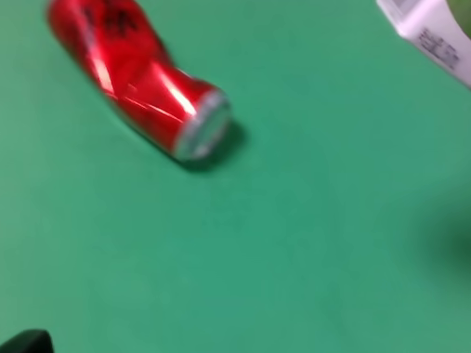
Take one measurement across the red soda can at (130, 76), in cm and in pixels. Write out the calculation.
Actual span ~ 5.0 cm
Endpoints: (107, 99), (163, 45)
Apparent span = sqrt((163 - 107)**2 + (99 - 45)**2) = 78 px
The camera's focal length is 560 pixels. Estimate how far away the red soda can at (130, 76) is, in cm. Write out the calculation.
Distance = focal length * actual span / apparent span = 560 * 5.0 / 78 = 35.9 cm
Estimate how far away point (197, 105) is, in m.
0.338
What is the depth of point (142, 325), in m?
0.332
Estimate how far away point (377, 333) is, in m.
0.360
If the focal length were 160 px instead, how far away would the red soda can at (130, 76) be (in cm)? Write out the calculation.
Distance = focal length * actual span / apparent span = 160 * 5.0 / 78 = 10.3 cm
